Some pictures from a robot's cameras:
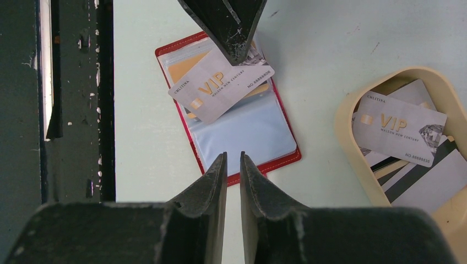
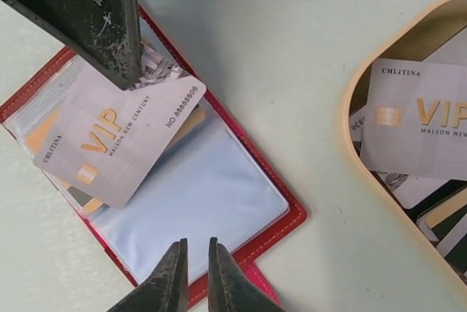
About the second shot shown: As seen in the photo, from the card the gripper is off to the left.
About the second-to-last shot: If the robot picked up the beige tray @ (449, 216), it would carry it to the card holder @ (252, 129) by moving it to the left in the frame.
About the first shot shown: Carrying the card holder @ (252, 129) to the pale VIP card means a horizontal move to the right in the frame.
